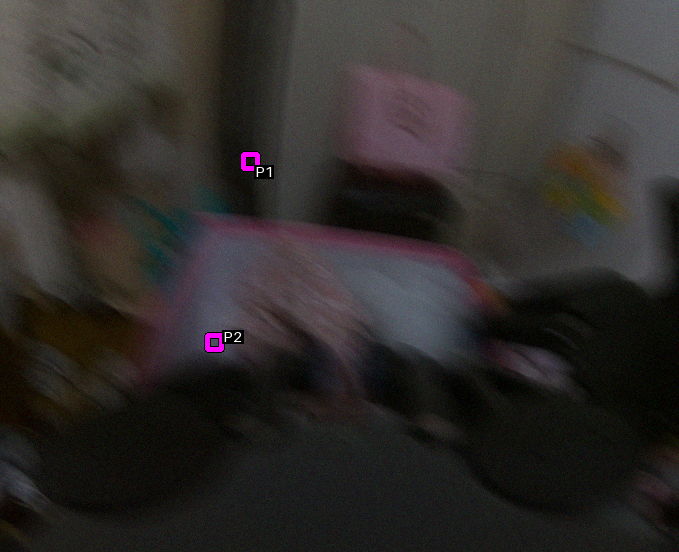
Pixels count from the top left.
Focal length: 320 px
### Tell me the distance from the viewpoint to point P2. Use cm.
Point P2 sits about 25.3 centimetres away.

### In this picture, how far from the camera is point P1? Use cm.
109.4 centimetres or so.

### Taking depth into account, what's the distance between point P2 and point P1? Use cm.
I get 97.6 centimetres.

